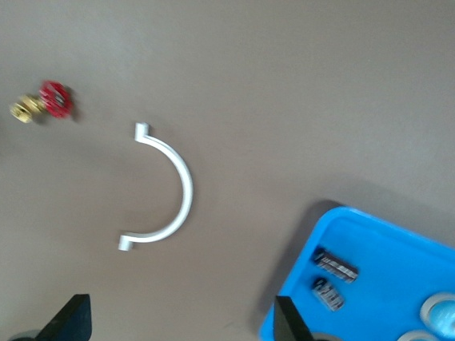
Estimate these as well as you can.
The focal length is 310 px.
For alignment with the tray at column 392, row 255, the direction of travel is right.
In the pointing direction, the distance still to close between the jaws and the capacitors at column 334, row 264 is 28.5 centimeters.
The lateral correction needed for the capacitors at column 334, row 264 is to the right.
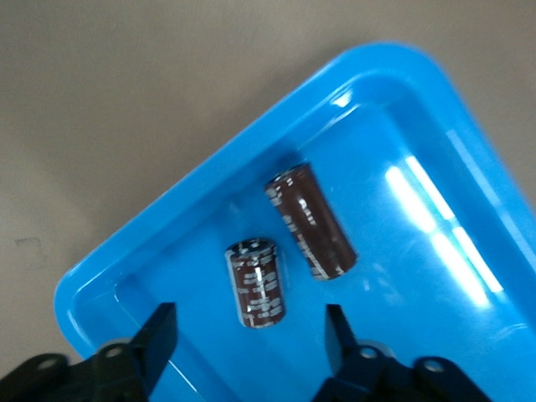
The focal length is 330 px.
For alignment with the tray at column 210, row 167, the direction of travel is left.
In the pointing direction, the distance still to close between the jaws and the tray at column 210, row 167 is 0.6 centimeters.
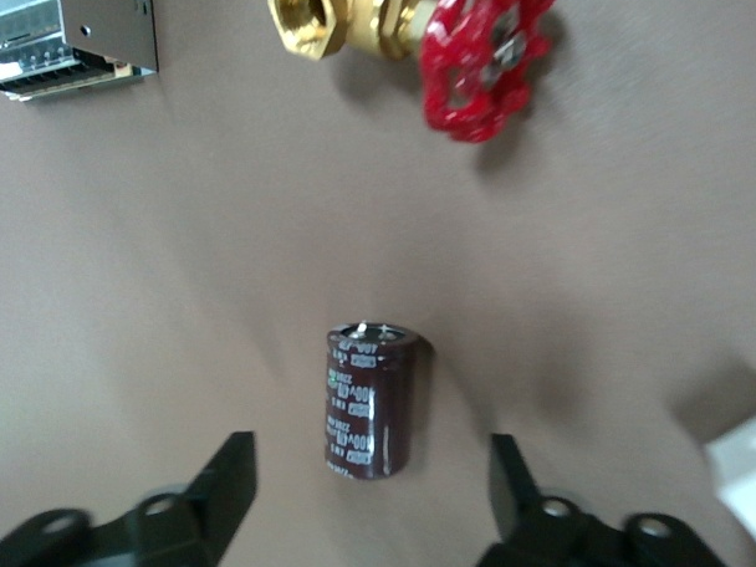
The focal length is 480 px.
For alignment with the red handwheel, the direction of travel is right.
